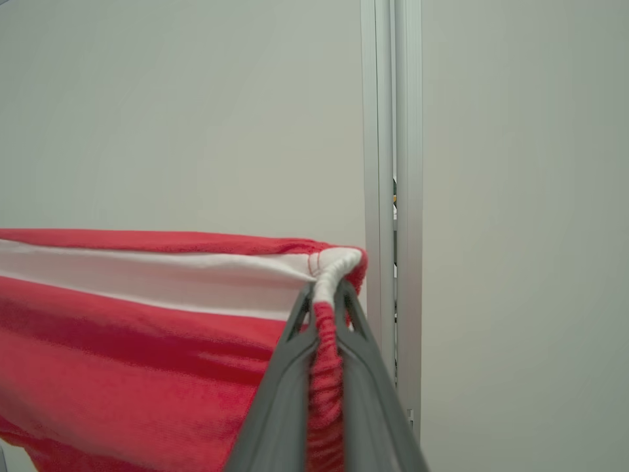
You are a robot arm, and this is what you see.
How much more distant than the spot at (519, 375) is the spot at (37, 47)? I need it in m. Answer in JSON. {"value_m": 0.216}
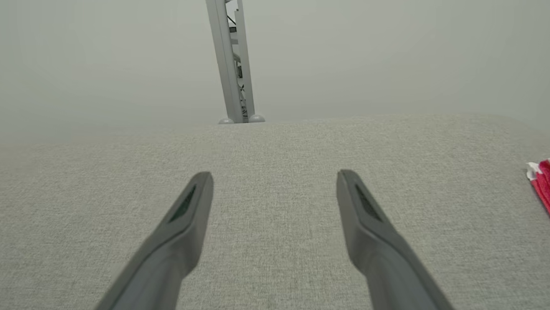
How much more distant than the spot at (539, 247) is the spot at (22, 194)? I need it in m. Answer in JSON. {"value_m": 0.079}
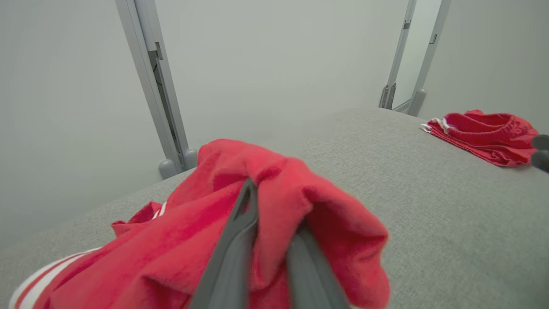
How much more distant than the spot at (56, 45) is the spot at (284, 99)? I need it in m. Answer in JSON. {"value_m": 0.387}
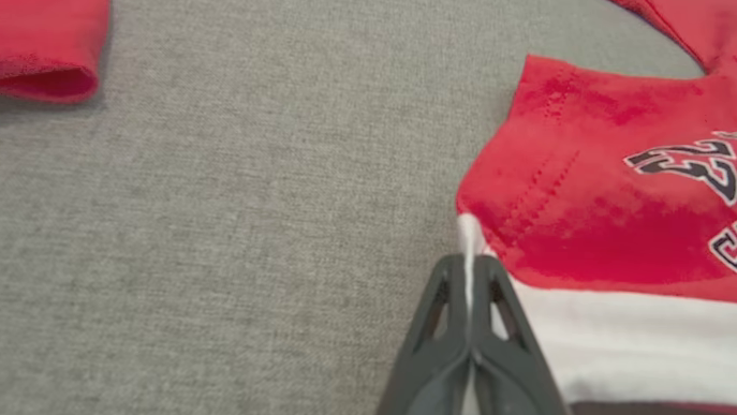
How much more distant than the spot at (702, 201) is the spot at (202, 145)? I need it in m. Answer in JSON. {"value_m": 0.046}
